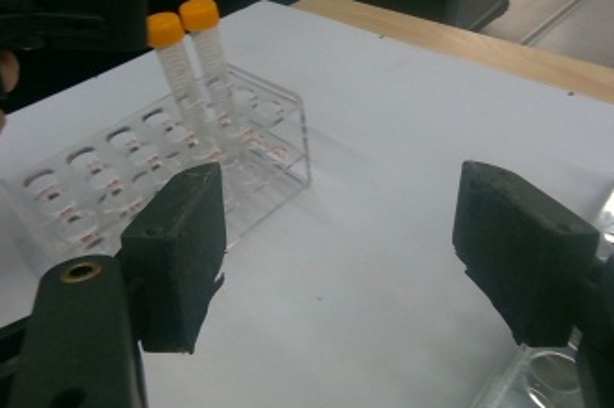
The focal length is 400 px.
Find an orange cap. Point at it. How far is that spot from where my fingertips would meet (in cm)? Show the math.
Where the fingertips would meet: pixel (343, 218), depth ≈ 11.2 cm
Orange cap: pixel (199, 15), depth ≈ 22.4 cm
Ahead = object depth - fingertip depth = 22.4 - 11.2 = 11.2 cm
Right of the fingertips ≈ -7.2 cm
Down from the fingertips ≈ -10.7 cm
Distance = √(ahead² + right² + down²) = √(11.2² + (-7.2)² + (-10.7)²) = 17.1 cm
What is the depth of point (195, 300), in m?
0.076
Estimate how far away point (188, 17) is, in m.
0.224
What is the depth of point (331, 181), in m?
0.291
